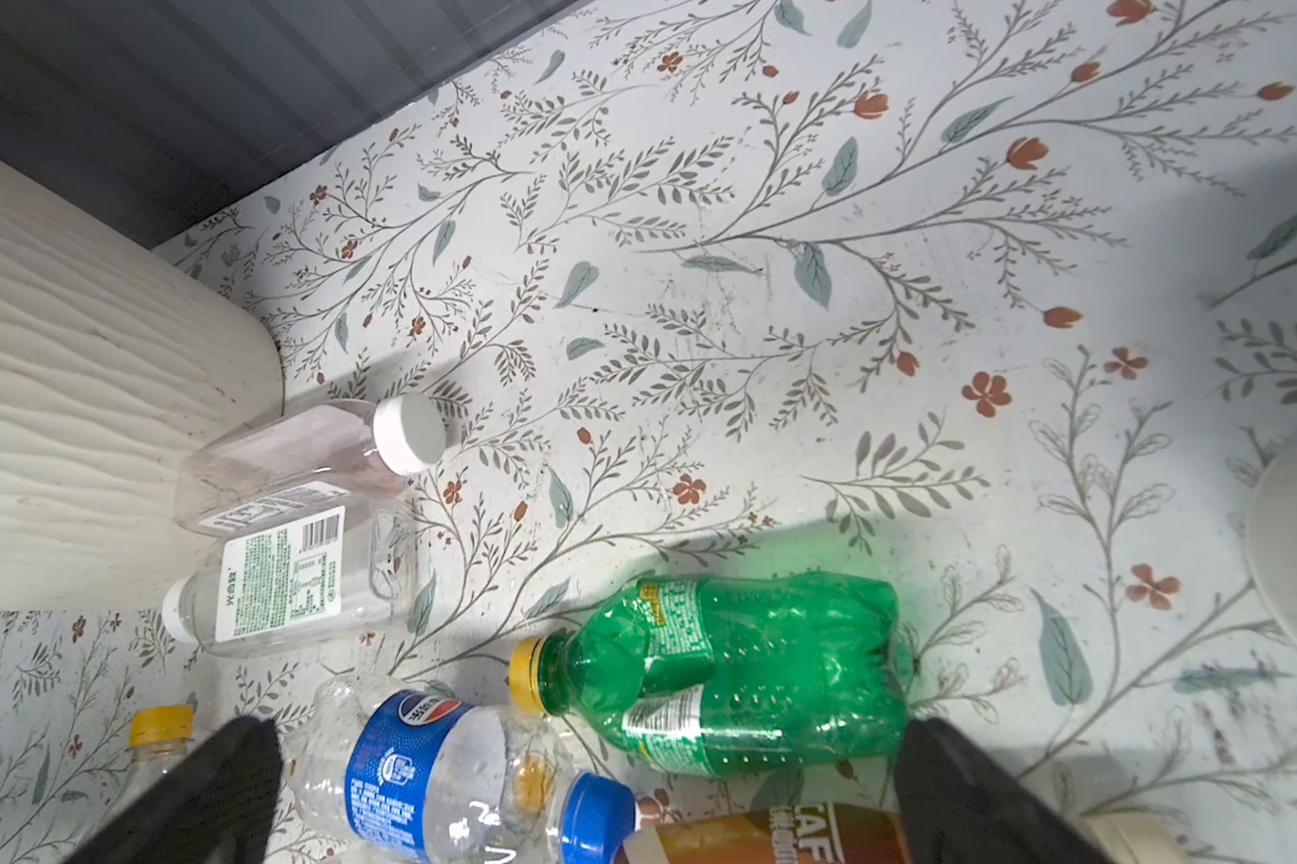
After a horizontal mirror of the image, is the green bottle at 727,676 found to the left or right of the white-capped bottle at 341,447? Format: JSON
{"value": "left"}
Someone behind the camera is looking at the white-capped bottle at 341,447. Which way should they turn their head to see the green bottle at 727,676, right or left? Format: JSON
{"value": "right"}
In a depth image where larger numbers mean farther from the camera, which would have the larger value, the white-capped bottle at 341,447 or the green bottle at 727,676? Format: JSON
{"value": "the white-capped bottle"}
